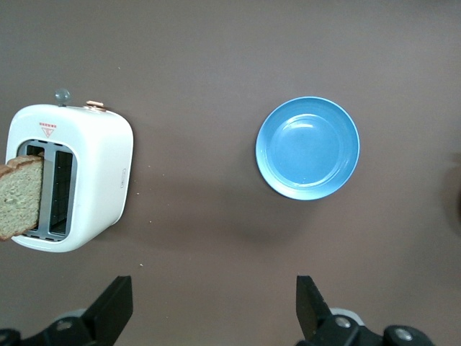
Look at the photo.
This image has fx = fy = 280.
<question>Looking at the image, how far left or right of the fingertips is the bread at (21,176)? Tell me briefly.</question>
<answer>About 27.5 cm left, I think.</answer>
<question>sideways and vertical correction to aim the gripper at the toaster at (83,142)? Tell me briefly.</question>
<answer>20.3 cm left and 9.0 cm up.</answer>
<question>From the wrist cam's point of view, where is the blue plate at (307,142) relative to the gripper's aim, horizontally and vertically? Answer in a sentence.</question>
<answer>Jog 15.7 cm right and 9.4 cm up.</answer>
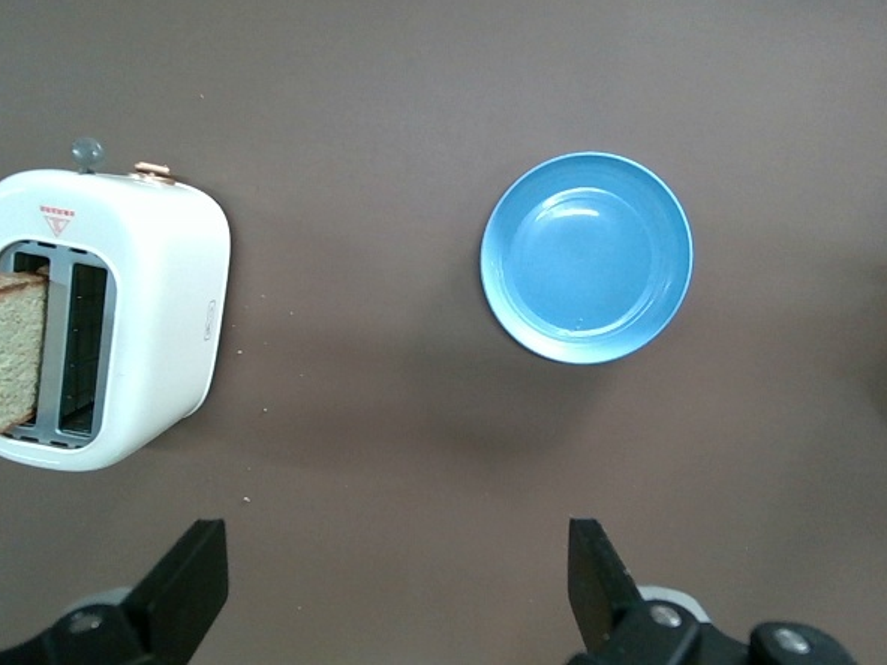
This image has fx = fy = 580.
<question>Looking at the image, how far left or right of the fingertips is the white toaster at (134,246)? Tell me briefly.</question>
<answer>About 20.3 cm left, I think.</answer>
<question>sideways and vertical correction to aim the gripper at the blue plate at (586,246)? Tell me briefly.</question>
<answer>15.4 cm right and 9.0 cm up.</answer>
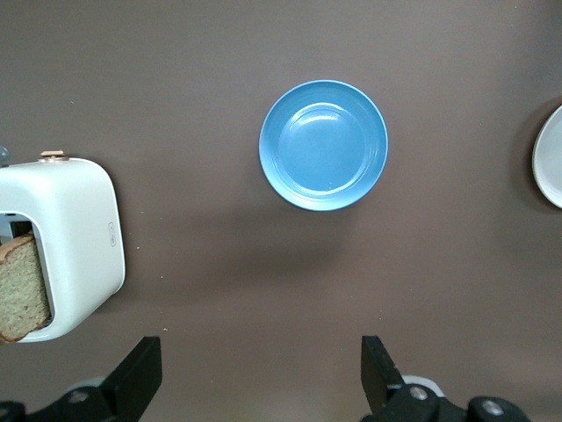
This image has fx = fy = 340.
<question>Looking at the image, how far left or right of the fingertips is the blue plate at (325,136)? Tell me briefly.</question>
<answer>About 7.5 cm right, I think.</answer>
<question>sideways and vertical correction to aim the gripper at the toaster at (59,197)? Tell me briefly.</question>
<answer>26.5 cm left and 6.1 cm up.</answer>
